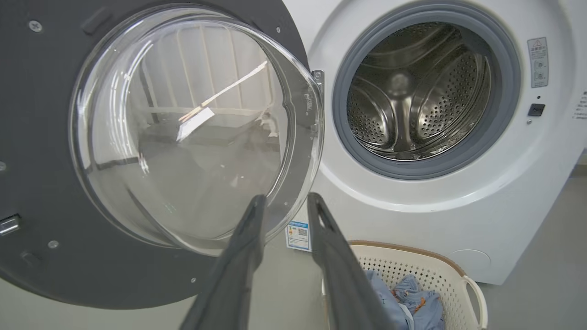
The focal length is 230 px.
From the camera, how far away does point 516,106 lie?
0.377 metres

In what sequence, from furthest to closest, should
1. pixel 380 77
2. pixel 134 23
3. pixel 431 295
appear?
1. pixel 380 77
2. pixel 431 295
3. pixel 134 23

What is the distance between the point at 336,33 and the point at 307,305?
0.595 m

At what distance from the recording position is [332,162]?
52.6 centimetres

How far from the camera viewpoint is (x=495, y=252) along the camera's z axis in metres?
0.489

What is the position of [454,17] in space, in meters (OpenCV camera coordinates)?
(0.255, -0.228, 0.345)

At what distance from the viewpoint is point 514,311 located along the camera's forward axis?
1.608ft

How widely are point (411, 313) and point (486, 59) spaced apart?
19.82 inches

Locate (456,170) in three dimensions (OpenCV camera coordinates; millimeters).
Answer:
(336, 20, 460)

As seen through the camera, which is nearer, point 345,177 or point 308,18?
point 308,18

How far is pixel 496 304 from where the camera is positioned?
509 millimetres

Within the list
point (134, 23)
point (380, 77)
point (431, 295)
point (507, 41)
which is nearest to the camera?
point (134, 23)

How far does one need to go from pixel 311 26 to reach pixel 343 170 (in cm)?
30.5

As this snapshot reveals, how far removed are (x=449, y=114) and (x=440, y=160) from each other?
0.291 m

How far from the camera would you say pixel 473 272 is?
528 mm

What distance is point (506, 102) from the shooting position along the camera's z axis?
1.236 ft

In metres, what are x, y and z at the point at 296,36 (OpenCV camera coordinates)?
(0.005, -0.191, 0.344)

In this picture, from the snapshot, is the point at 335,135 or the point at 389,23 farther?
the point at 335,135

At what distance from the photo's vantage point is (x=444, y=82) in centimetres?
63.9

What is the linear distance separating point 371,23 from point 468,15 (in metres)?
0.148

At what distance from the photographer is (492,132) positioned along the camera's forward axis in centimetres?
40.4

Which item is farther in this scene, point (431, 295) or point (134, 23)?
point (431, 295)
